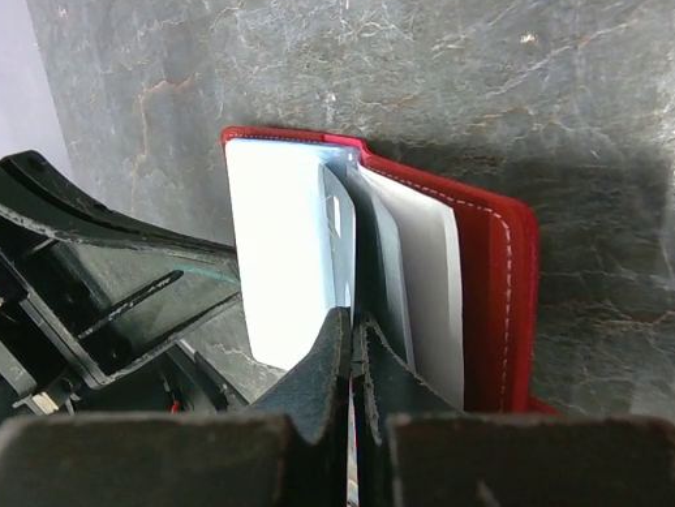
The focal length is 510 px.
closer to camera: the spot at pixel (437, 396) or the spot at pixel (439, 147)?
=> spot at pixel (437, 396)
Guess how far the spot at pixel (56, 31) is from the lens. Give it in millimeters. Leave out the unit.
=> 426
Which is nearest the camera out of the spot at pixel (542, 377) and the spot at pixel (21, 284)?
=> spot at pixel (542, 377)
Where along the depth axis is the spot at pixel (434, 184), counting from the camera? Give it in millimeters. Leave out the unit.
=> 131
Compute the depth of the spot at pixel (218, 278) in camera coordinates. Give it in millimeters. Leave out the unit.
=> 221
